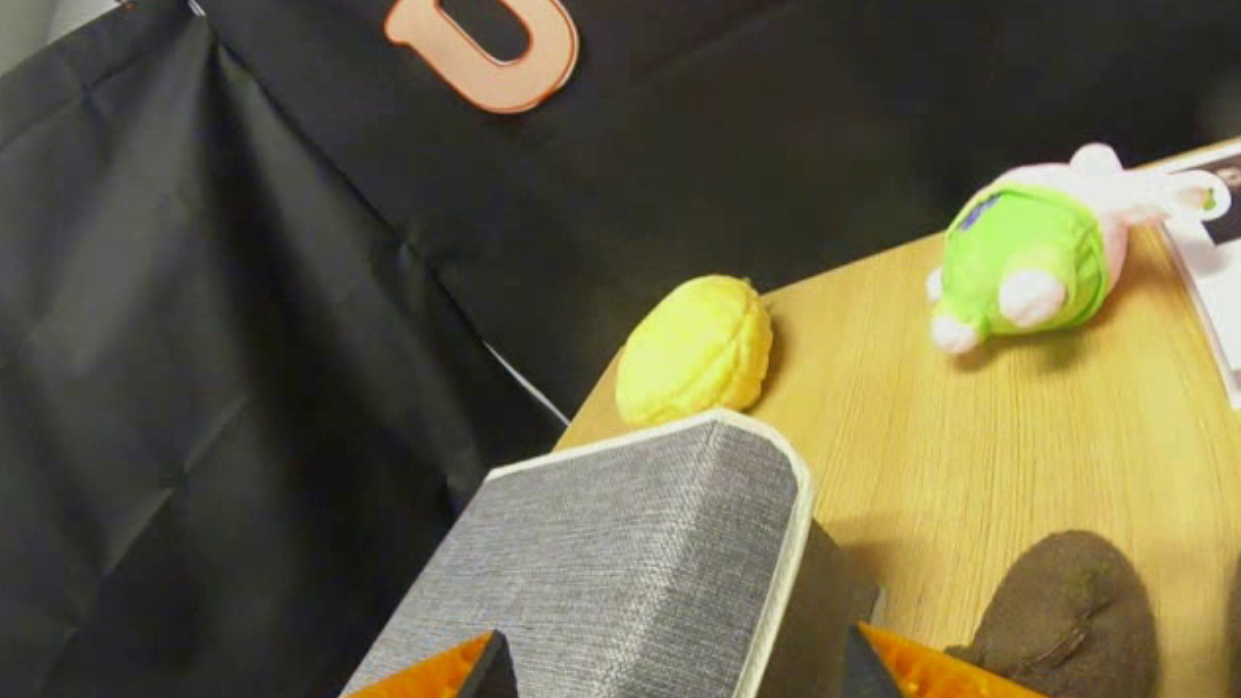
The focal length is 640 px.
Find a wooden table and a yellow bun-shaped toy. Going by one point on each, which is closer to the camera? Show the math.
Wooden table: pixel (973, 426), depth ≈ 40.3 cm
Yellow bun-shaped toy: pixel (693, 351), depth ≈ 56.4 cm
Compare the depths: 40.3 < 56.4
Closer: wooden table
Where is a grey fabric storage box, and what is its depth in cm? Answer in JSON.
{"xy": [622, 622], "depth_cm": 20.6}
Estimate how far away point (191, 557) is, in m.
0.744
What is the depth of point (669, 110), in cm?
74.3
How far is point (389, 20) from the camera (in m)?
0.763
